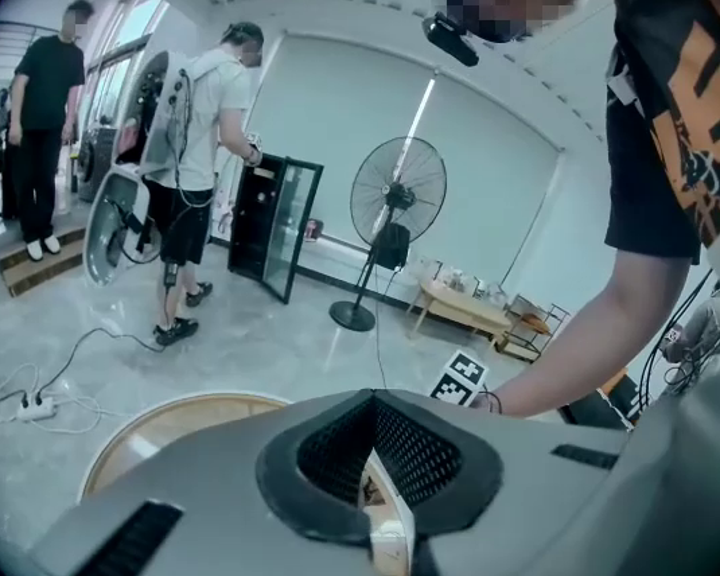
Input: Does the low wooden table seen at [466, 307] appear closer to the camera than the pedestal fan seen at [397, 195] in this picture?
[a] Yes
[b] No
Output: b
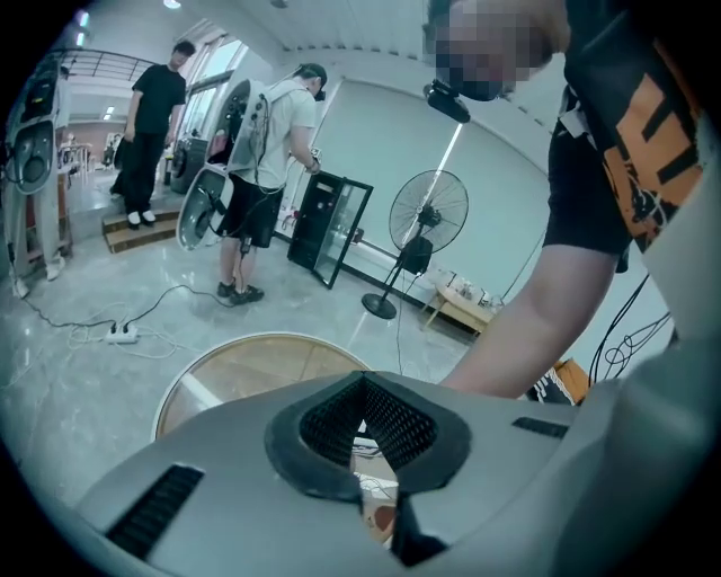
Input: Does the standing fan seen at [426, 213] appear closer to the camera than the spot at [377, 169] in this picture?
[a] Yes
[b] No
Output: a
